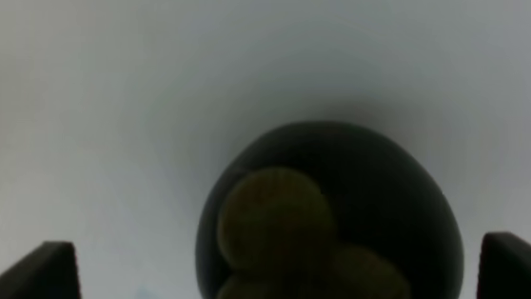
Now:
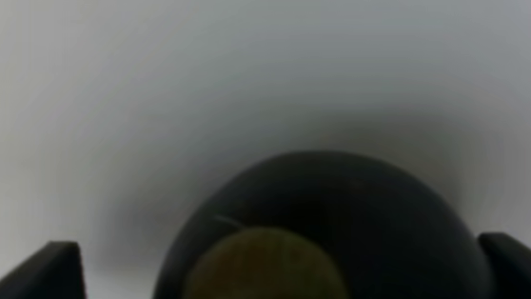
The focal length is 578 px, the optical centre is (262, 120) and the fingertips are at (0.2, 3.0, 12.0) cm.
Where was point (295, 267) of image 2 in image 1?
[288, 188]
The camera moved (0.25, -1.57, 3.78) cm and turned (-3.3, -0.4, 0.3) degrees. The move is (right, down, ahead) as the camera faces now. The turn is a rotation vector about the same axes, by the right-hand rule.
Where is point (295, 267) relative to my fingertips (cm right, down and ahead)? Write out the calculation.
Same point in image 1: (288, 188)
Lens distortion: small
Corrected for the turn = (288, 188) rotated by (3.3, 0.4, -0.3) degrees = (292, 154)
Disparity in y = 154 - 267 = -113 px
Pixels from centre = 154 - 120 = 34 px
Depth = (focal length * move down - pixels from centre * move ahead) / disparity = (578 * (-1.57) - 34 * 3.78) / (-113) = (-907.46 - 128.52) / (-113) = -1035.98 / (-113) = 9.2 cm
Right of the camera = (x - centre x) * depth / focal length = (295 - 262) * 9.2 / 578 = 0.5 cm
Down from the camera = (y - centre y) * depth / focal length = (267 - 120) * 9.2 / 578 = 2.3 cm
Offset = (right, down, depth) - fingertips = (0.5, 2.3, 9.2) - (0.2, 3.0, 12.0) = (0.3, -0.7, -2.8) cm
Between the fingers? maybe
